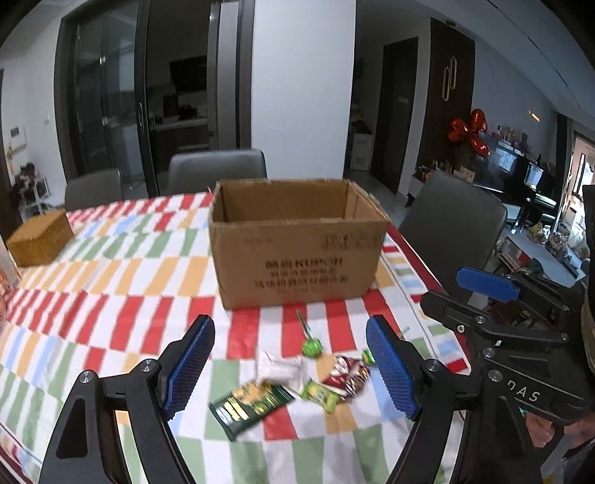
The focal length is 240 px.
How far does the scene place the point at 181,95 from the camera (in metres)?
2.80

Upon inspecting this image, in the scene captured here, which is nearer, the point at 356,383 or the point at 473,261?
the point at 356,383

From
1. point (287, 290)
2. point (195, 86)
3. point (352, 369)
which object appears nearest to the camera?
point (352, 369)

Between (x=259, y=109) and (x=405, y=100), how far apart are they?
2.13 meters

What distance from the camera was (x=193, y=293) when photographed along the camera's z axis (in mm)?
361

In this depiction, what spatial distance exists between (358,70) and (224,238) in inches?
168.95

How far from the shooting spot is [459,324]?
4.09 inches

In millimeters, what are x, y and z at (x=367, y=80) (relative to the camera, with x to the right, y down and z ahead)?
(1133, -2588, 3036)

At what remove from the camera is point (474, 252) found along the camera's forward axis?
1.985 feet

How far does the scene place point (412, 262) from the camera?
463 millimetres

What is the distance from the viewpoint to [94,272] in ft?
1.22

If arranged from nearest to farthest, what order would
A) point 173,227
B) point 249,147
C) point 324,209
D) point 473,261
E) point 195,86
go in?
1. point 324,209
2. point 173,227
3. point 473,261
4. point 249,147
5. point 195,86

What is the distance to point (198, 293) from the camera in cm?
36.2

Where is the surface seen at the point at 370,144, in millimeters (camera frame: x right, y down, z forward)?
(1110, -1498, 3297)

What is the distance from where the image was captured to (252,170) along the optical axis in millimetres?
806

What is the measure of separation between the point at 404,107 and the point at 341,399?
309.1 centimetres

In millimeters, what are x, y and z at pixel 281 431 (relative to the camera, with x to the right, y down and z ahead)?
(-16, 205, 198)

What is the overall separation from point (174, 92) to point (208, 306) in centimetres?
380.2

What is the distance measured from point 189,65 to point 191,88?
0.39m

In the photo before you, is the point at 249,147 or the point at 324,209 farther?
the point at 249,147

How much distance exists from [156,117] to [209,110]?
2.46 meters

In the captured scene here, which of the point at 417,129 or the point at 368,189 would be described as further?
the point at 368,189

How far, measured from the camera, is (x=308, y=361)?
278mm
